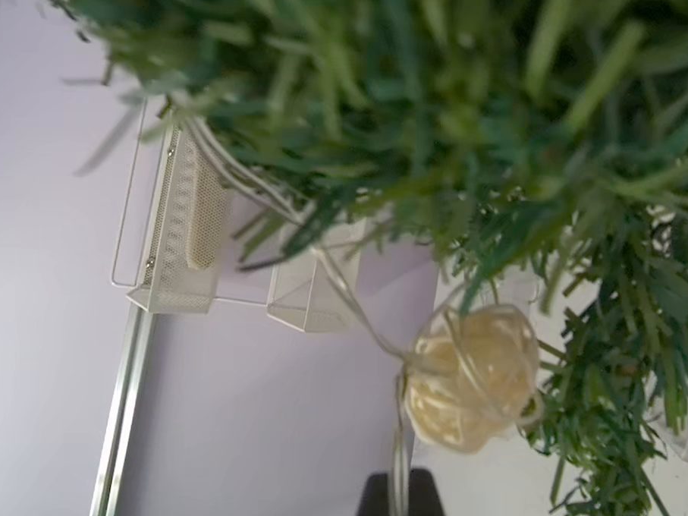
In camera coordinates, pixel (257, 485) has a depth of 0.763 m.
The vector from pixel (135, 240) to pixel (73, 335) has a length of 0.138 m.
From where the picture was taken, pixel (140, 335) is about 0.717 m away.
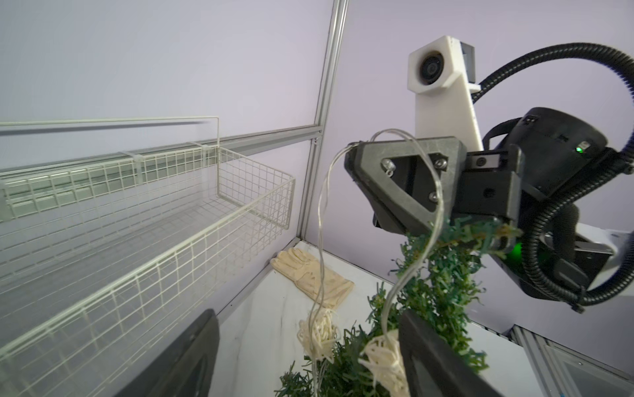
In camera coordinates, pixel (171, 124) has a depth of 0.303 m.
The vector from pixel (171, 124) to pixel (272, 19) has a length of 0.266 m.
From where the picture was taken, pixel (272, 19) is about 0.410 m away.
